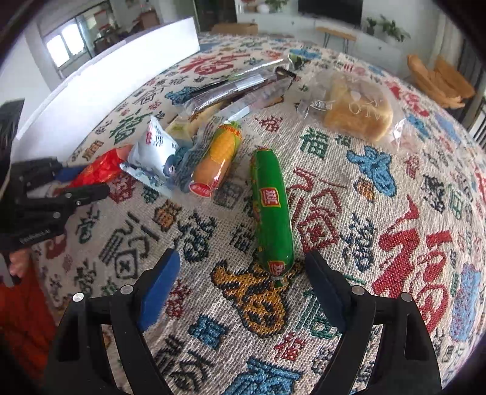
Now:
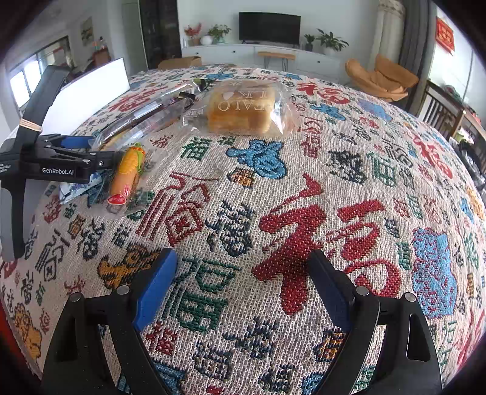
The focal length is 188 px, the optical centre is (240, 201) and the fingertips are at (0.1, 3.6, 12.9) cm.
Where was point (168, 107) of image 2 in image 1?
[272, 83]
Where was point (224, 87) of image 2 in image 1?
[344, 82]
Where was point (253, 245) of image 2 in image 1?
[374, 261]
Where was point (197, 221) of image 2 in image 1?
[333, 232]
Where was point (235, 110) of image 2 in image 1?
[365, 116]
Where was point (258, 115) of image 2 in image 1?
[380, 126]
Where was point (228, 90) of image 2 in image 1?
[351, 88]
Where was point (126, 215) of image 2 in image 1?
[246, 213]
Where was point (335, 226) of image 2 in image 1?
[423, 251]
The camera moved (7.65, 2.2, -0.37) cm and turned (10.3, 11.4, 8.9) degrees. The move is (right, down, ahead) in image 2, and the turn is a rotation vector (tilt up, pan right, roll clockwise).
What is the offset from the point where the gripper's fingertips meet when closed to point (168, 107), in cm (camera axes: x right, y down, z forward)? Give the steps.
Same point in image 1: (272, 83)
Lens distortion: too large to triangulate
Estimated depth ≈ 21.6 cm
Right of the camera ≈ -9.7 cm
Down from the camera ≈ -12.6 cm
From the fingertips = (right, down, depth) - fingertips = (-9.7, -12.6, 21.6) - (0.1, 3.6, 12.9) = (-9.8, -16.2, 8.7) cm
Is that point where the fingertips would close? no
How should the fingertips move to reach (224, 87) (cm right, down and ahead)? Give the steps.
Same point in image 1: (344, 82)
Lens distortion: too large to triangulate
Estimated depth ≈ 18.3 cm
Right of the camera ≈ -1.8 cm
Down from the camera ≈ -12.7 cm
From the fingertips = (right, down, depth) - fingertips = (-1.8, -12.7, 18.3) - (0.1, 3.6, 12.9) = (-1.9, -16.3, 5.4) cm
Is that point where the fingertips would close? no
